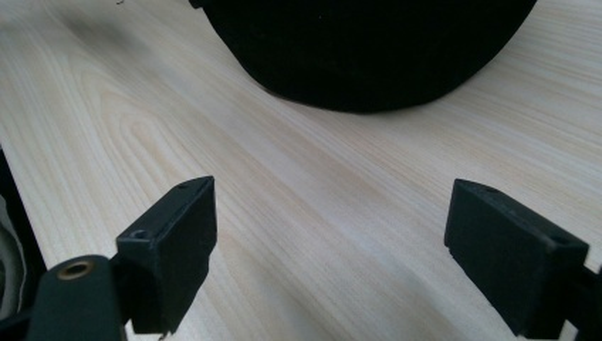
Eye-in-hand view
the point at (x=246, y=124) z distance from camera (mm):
182
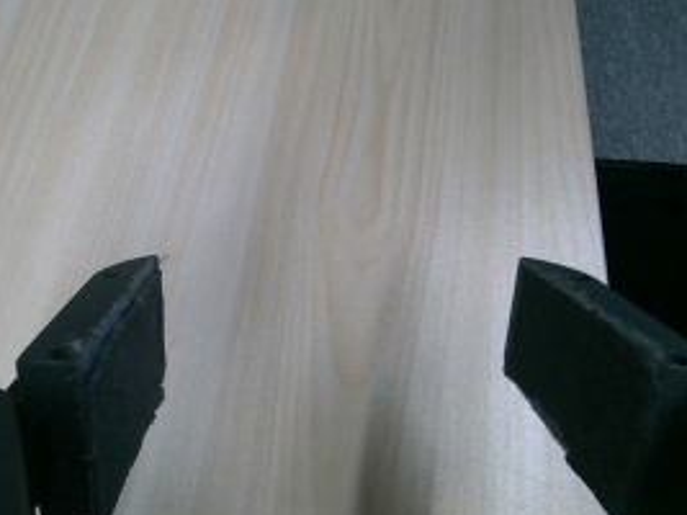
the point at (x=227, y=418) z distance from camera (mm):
150
